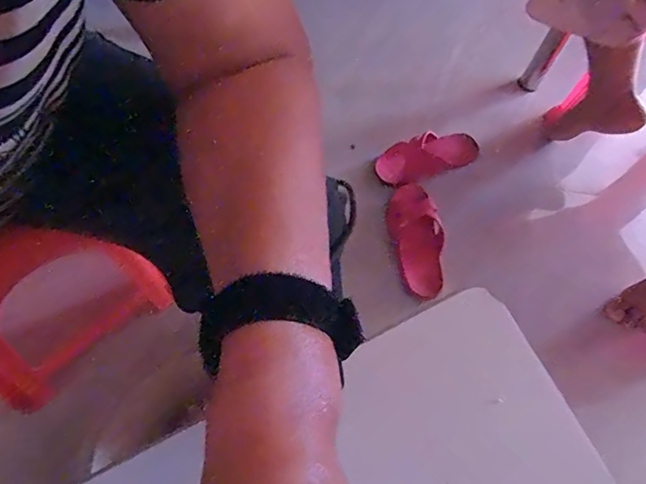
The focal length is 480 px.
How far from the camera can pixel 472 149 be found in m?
0.978

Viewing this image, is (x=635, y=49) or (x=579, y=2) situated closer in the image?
(x=579, y=2)

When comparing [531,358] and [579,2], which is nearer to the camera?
[531,358]

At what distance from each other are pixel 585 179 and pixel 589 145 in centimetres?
7.6

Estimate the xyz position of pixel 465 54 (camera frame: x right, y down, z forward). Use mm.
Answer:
(351, -465, 1214)

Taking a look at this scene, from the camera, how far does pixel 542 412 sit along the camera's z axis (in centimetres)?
33.1

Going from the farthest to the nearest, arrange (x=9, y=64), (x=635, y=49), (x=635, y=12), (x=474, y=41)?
(x=474, y=41) → (x=635, y=49) → (x=635, y=12) → (x=9, y=64)

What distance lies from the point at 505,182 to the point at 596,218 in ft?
0.729

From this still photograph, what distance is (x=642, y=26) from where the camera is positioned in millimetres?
698

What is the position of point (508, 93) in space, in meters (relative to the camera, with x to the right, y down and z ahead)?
(0.438, -0.351, 1.162)

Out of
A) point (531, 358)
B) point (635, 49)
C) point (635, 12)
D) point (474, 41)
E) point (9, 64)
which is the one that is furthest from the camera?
point (474, 41)

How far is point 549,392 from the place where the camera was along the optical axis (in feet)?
1.075

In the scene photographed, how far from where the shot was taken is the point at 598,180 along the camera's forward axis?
3.344 feet

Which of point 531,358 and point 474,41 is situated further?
point 474,41

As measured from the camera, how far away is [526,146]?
3.624 feet

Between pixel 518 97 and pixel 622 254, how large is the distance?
0.422 meters

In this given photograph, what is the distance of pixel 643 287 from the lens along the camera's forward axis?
2.945 feet

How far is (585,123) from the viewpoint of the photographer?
1.002 m

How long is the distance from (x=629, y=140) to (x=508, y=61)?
34.5cm

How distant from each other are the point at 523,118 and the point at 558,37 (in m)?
0.180

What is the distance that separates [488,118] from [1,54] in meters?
1.133

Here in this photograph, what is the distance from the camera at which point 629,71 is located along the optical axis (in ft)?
2.812

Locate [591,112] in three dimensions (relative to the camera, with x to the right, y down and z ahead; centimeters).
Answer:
(52.6, -25.5, 97.0)
